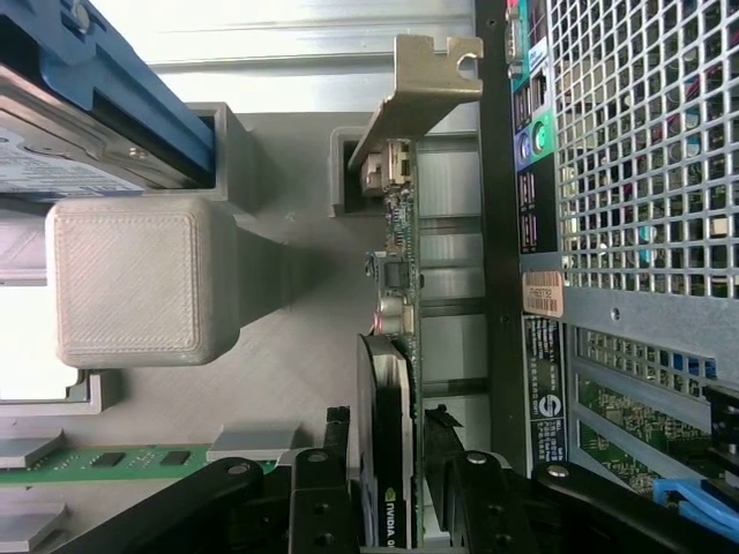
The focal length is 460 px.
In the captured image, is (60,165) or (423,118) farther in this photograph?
(60,165)

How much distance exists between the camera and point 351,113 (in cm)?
21.5

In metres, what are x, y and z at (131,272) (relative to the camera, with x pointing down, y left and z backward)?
(-0.002, 0.038, -0.073)

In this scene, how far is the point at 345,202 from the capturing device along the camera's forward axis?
184 millimetres

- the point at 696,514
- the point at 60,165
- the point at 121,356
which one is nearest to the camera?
the point at 121,356

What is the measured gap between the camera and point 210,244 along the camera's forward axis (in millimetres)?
76

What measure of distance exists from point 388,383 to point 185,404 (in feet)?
0.400

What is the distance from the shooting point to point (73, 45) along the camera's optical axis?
8.6 centimetres

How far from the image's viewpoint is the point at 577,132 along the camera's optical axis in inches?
5.87

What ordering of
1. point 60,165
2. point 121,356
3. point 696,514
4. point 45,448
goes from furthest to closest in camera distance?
point 45,448
point 60,165
point 696,514
point 121,356

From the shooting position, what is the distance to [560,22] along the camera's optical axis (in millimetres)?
155

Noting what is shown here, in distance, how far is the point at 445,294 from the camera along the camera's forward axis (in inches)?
8.77

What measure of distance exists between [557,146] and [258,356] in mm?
157

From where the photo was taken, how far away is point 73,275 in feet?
0.240

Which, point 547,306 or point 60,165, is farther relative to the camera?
point 547,306

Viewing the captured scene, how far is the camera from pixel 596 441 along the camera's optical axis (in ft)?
0.677

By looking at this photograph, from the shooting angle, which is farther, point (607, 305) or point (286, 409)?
point (286, 409)

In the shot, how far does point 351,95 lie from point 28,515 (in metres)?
0.249

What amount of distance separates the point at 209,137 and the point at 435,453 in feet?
0.443

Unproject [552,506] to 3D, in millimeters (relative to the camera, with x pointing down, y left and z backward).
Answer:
(47, -38, -94)

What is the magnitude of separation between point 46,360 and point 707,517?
0.767 ft

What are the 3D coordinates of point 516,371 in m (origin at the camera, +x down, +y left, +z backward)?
(0.040, -0.067, -0.206)
